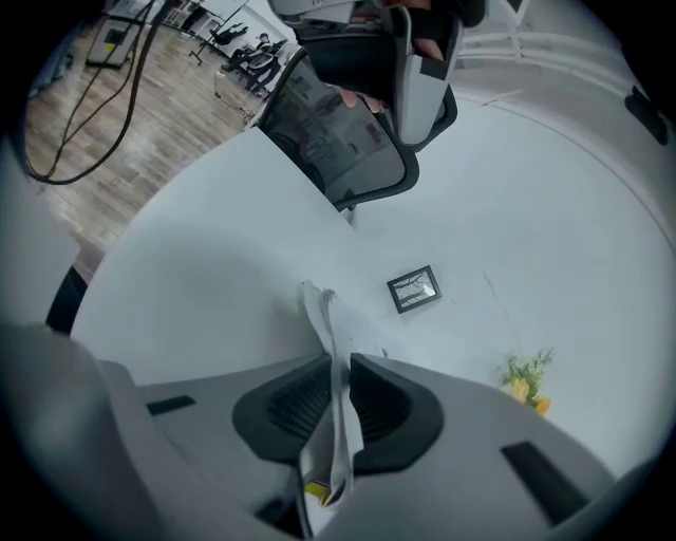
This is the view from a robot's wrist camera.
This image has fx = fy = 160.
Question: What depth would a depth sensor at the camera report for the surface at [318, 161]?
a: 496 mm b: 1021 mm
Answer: a

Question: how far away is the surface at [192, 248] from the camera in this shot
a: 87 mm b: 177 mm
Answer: a

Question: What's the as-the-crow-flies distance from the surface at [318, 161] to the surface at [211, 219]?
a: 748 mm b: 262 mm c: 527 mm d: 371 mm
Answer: c

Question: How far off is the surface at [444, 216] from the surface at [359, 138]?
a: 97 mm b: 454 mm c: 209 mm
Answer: b

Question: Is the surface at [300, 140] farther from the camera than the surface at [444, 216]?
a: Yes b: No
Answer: b

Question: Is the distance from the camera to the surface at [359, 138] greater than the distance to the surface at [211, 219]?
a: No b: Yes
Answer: b

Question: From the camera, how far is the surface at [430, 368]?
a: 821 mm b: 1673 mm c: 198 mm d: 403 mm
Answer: d

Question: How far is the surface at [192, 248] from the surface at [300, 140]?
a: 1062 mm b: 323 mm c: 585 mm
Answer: c

